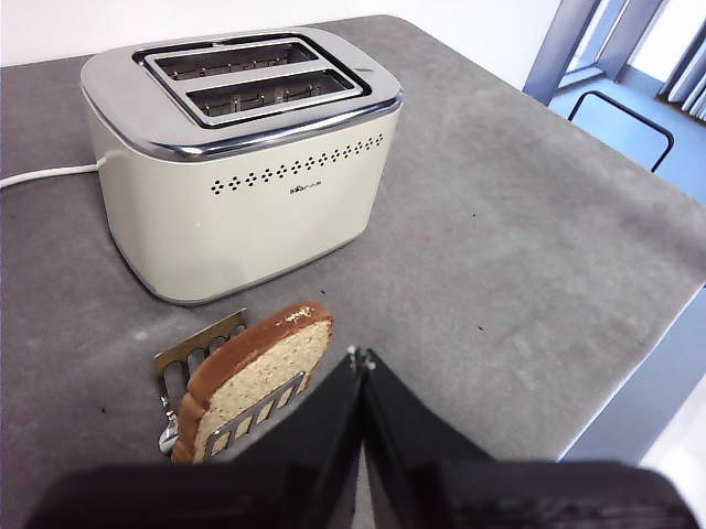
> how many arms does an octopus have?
eight
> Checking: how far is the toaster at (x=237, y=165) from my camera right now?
~35.9 centimeters.
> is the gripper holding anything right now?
no, it looks empty
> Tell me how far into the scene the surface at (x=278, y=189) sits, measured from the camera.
~40.1 centimeters.
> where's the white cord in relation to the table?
on the table, at the left
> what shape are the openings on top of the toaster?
long rectangles
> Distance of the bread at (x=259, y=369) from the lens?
~29.2 centimeters.
